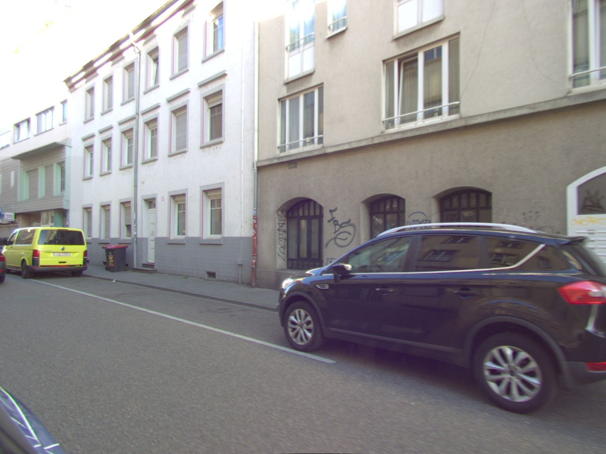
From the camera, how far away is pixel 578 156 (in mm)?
5512

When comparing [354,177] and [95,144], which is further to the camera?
[95,144]

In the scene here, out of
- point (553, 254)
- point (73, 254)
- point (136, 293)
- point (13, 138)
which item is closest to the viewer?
point (553, 254)

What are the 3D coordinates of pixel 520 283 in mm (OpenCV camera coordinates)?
(1962, 498, 3321)

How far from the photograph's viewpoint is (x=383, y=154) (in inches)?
313

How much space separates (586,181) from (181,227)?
42.1ft

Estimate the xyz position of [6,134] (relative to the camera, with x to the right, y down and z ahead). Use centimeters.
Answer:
(-2140, -650, 2834)

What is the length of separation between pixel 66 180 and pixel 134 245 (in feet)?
28.4

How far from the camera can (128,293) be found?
36.3 ft

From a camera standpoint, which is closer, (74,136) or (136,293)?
(136,293)

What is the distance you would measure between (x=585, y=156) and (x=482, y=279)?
3482 mm

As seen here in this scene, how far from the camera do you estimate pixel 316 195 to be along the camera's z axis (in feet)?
30.5

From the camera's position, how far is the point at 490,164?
6394 millimetres

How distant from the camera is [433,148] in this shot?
716 cm

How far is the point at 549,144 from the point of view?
5824 mm

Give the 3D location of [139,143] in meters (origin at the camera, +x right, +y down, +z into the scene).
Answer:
(-6.78, -3.39, 16.07)

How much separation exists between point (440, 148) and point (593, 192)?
8.45 ft

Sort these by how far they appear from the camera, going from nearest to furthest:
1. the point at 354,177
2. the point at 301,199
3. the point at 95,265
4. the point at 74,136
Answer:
the point at 354,177 < the point at 301,199 < the point at 95,265 < the point at 74,136

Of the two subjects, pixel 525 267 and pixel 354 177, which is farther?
pixel 354 177

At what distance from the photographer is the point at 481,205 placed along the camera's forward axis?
6.90 meters

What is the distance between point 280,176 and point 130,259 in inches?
379

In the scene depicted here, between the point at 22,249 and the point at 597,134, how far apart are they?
1759 cm

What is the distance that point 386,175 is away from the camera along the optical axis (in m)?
7.90
